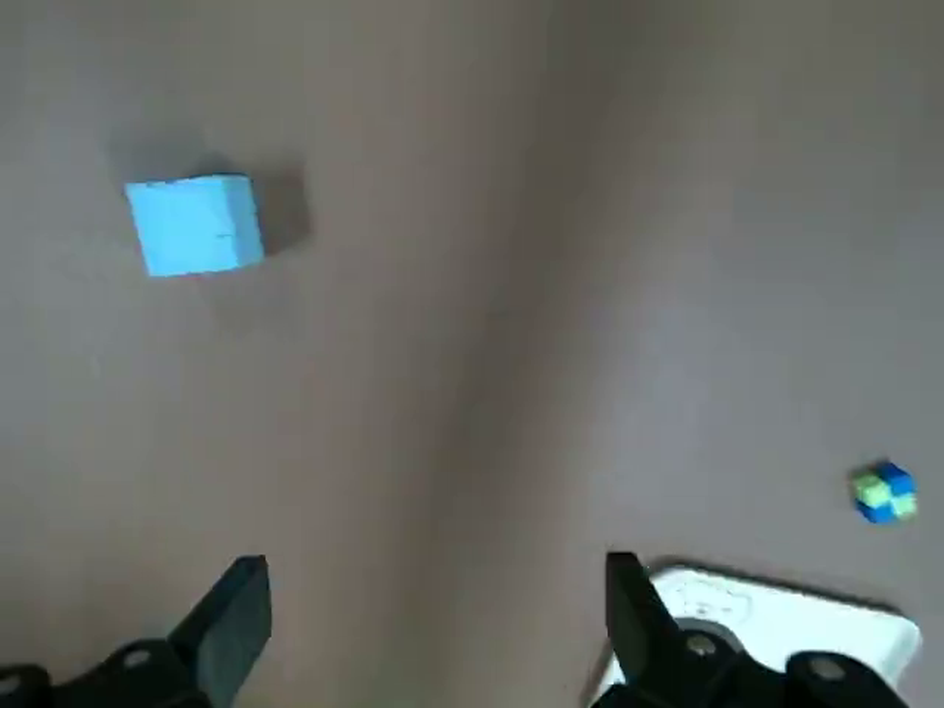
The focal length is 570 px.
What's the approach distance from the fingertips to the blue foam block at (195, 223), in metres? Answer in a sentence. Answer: Depth-wise, along the approach, the blue foam block at (195, 223) lies in front of the fingers by 0.229 m.
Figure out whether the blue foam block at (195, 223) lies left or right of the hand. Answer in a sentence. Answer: To reach the blue foam block at (195, 223), the hand has to go left.
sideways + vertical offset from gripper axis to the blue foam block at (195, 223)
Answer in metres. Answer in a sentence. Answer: Aligning the claw with the blue foam block at (195, 223) in gripper coordinates takes 0.174 m to the left and 0.116 m up.
